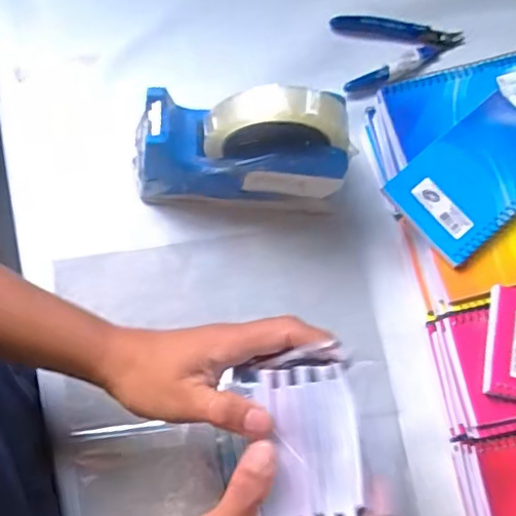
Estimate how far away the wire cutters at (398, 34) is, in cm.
53.0
